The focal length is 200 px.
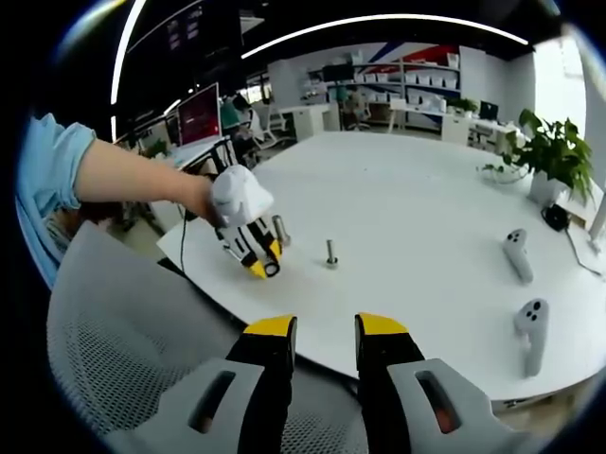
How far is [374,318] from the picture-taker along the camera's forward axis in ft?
0.32

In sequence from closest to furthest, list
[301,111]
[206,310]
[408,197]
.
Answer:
1. [206,310]
2. [408,197]
3. [301,111]

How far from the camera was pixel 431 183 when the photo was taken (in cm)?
54.8

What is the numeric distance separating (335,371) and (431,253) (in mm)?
269

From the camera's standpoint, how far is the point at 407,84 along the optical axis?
3939mm

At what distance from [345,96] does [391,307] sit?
4.32 m

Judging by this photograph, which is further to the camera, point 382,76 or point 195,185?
point 382,76

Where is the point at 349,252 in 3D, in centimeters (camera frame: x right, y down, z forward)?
(6.1, 4.9, 37.6)

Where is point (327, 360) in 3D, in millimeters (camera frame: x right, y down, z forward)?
(12, 179, 222)

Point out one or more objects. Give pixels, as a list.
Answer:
- grey mesh chair (123, 350)

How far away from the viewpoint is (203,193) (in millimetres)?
255

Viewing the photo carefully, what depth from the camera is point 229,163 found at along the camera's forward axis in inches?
82.17

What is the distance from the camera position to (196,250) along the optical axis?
0.44 metres

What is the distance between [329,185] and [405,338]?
1.820 ft

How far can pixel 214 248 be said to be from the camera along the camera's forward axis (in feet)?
1.44

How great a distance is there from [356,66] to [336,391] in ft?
21.20

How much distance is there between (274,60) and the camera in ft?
15.42

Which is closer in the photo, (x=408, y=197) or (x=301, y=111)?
(x=408, y=197)
